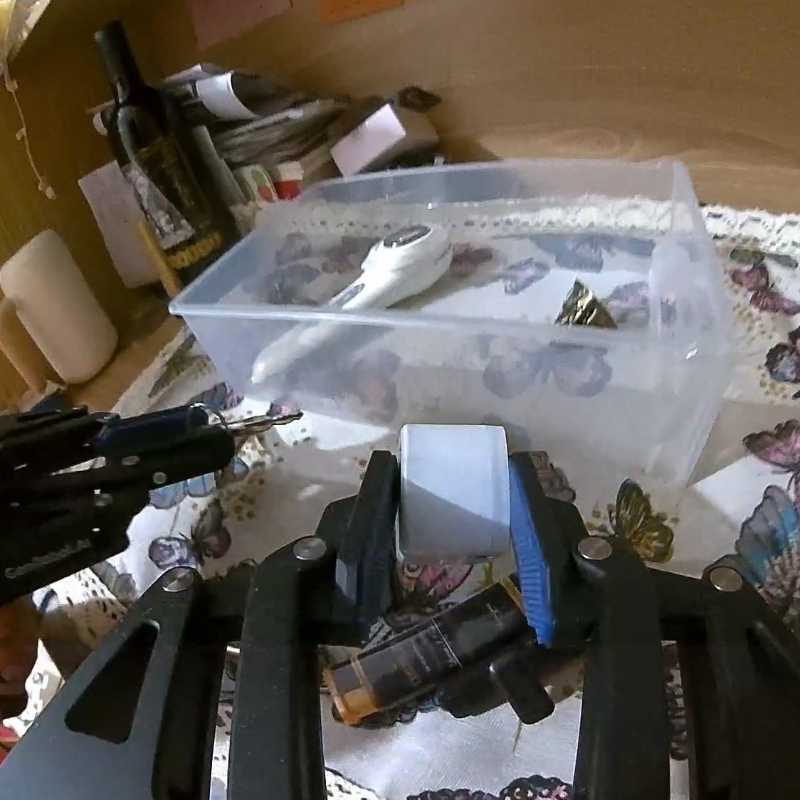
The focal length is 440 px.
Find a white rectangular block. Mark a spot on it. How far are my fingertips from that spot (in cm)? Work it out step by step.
Where the fingertips would meet: at (450, 481), depth: about 12.9 cm
White rectangular block: at (455, 493), depth: about 10.8 cm
Forward = object depth - fingertip depth = 10.8 - 12.9 = -2.1 cm
Right of the fingertips: about 0.1 cm
Down from the fingertips: about -0.3 cm
Straight-line distance = sqrt(forward^2 + right^2 + down^2) = sqrt((-2.1)^2 + 0.1^2 + (-0.3)^2) = 2.1 cm
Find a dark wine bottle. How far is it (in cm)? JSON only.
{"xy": [160, 159], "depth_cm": 27.1}
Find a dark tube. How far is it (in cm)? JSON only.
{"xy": [430, 657], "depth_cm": 11.8}
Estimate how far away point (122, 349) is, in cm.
36.2
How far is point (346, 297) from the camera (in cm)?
26.2
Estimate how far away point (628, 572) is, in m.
0.068
